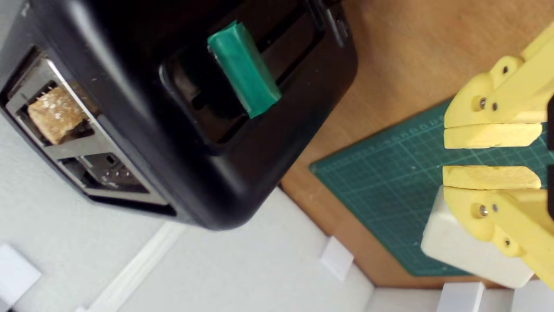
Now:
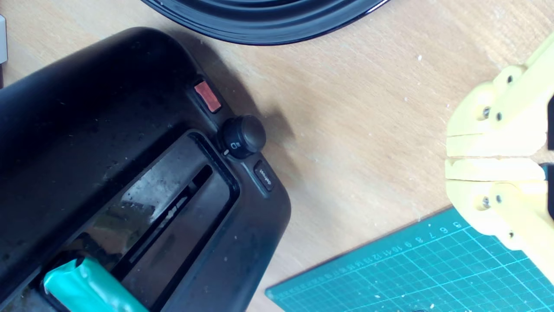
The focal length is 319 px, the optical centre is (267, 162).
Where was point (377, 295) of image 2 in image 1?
[414, 166]
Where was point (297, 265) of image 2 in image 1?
[344, 138]
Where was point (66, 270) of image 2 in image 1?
[228, 27]
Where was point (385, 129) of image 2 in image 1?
out of view
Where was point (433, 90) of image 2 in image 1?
out of view
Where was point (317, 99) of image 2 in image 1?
out of view
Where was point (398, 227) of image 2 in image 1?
[451, 94]
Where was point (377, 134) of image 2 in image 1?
out of view
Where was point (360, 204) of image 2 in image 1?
[420, 71]
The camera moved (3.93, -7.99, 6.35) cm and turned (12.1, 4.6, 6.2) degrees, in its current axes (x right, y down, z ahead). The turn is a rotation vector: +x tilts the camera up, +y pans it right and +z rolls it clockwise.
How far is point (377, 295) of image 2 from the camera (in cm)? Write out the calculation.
Same point in image 1: (414, 166)
Lens distortion: small
Without the rotation = (414, 166) rotated by (-12.1, -4.6, -6.2) degrees = (390, 219)
Shift in y = 219 − 295 = -76 px
Pixels from centre = 219 − 162 = 57 px
Depth = (focal length × move down − pixels from centre × move ahead) ÷ shift = (319 × (-7.99) − 57 × 6.35) ÷ (-76) = (-2548.81 − 361.95) ÷ (-76) = -2910.76 ÷ (-76) = 38.3 cm
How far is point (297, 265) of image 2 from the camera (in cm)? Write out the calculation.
Same point in image 1: (344, 138)
Lens distortion: small
Without the rotation = (344, 138) rotated by (-12.1, -4.6, -6.2) degrees = (318, 199)
Shift in y = 199 − 265 = -66 px
Pixels from centre = 199 − 162 = 37 px
Depth = (focal length × move down − pixels from centre × move ahead) ÷ shift = (319 × (-7.99) − 37 × 6.35) ÷ (-66) = (-2548.81 − 234.95) ÷ (-66) = -2783.76 ÷ (-66) = 42.2 cm
